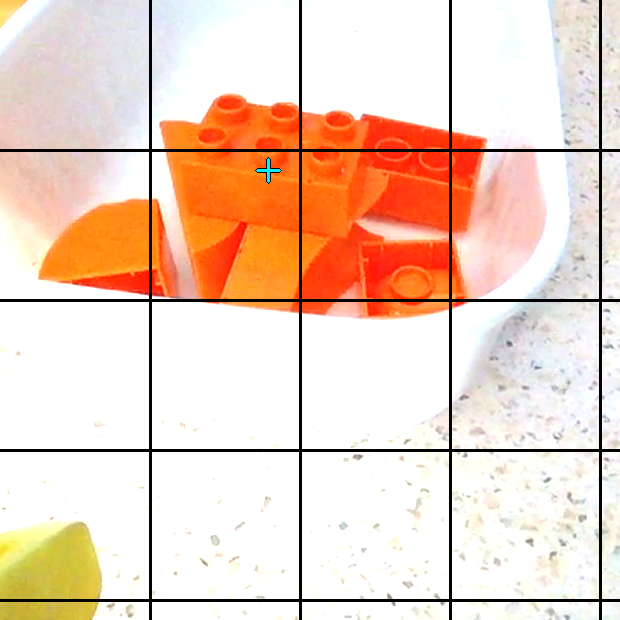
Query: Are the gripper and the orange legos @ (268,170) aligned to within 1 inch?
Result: no
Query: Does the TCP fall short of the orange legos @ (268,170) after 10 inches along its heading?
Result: no
